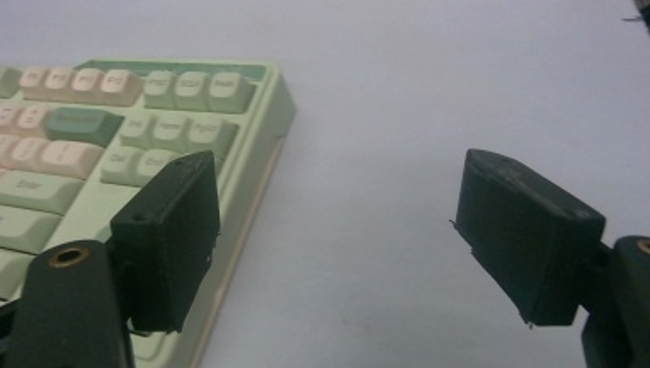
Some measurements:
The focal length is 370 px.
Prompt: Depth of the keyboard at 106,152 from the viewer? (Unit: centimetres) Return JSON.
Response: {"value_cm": 16.9}

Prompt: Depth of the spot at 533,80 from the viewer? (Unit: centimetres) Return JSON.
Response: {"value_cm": 20.6}

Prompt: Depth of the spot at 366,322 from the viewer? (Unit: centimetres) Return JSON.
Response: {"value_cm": 14.3}

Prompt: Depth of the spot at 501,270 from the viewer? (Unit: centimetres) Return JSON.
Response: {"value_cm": 7.9}

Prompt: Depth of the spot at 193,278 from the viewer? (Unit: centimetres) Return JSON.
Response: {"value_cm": 7.9}

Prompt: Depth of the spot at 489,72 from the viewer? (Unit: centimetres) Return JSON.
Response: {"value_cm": 21.5}

